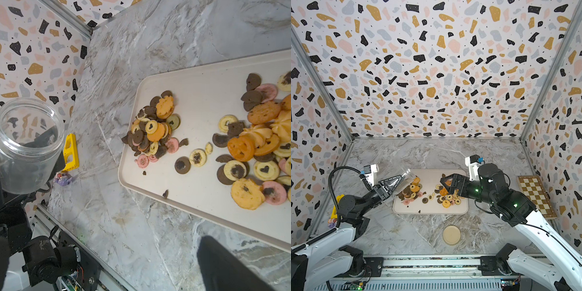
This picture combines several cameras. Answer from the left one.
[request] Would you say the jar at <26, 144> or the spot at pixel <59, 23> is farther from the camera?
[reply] spot at pixel <59, 23>
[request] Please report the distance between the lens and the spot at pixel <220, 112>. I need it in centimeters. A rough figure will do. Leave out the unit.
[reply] 39
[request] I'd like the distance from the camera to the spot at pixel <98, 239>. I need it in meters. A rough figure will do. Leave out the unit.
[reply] 0.50
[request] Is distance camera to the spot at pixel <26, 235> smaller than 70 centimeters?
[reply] Yes.
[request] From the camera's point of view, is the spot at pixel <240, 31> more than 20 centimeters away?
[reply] Yes.
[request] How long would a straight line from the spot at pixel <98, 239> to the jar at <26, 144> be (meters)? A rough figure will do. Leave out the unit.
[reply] 0.37
